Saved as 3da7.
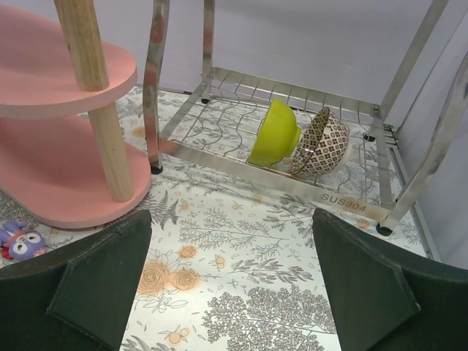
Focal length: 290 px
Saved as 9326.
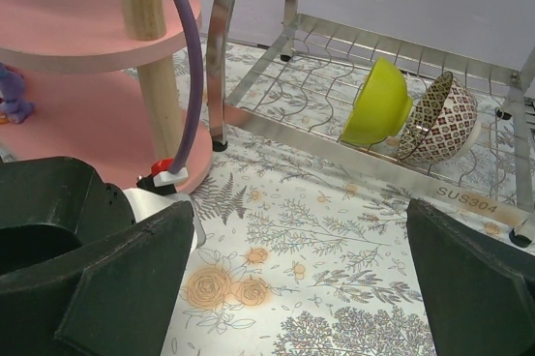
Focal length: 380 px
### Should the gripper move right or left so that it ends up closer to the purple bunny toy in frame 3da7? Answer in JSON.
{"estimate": "left"}

